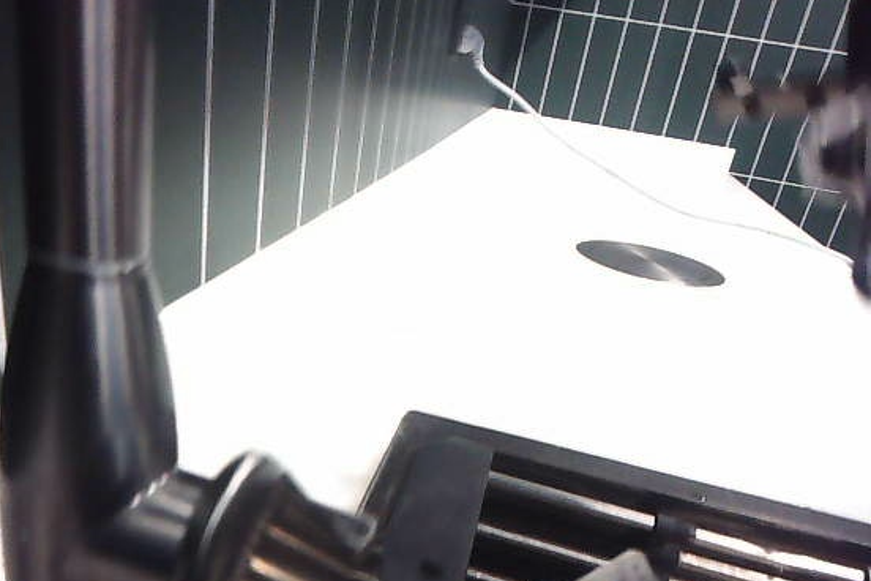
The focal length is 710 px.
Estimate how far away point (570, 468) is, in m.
0.38
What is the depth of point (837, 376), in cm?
58.3
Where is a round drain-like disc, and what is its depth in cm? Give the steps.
Position in the image: (638, 259)
Endpoints: (578, 248), (722, 277)
Size in the image = √((722 − 578)² + (277 − 248)²) = 147 px
Physical size ≈ 16.3 cm
Depth = focal length × physical size ÷ size in the image = 710 × 16.3 ÷ 147 = 78.7 cm
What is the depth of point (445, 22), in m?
0.91
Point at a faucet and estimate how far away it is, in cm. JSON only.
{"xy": [150, 539], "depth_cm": 16.2}
